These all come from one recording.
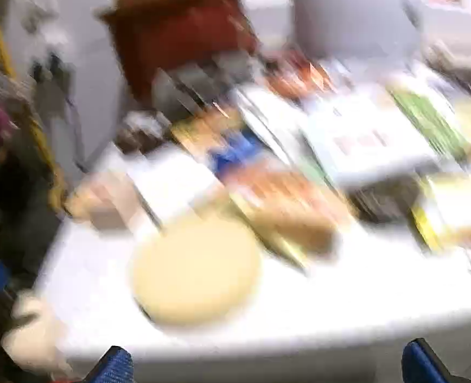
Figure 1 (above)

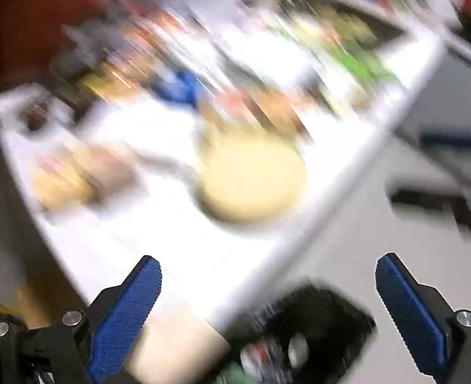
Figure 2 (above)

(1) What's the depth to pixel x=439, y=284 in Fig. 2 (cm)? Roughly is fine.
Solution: 101
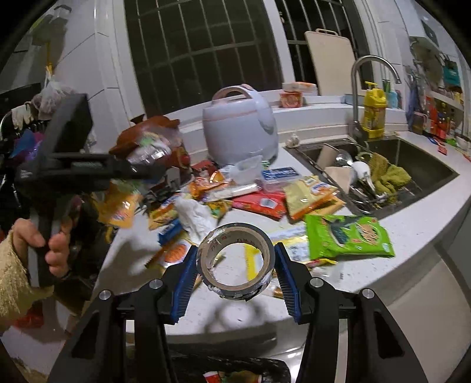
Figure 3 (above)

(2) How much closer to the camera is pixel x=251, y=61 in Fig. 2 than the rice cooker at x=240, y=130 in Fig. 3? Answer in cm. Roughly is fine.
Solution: 12
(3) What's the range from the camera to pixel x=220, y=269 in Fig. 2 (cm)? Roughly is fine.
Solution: 19
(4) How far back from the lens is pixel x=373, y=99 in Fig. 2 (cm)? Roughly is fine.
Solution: 35
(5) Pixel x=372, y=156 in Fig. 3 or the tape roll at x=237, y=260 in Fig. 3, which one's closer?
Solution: tape roll at x=237, y=260 in Fig. 3
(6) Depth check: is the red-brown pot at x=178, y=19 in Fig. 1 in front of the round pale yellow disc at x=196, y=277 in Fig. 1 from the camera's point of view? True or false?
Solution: false
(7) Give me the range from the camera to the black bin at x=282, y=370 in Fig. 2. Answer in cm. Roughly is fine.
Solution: 75
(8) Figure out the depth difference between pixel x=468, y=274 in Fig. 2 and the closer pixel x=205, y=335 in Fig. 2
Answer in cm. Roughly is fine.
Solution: 89
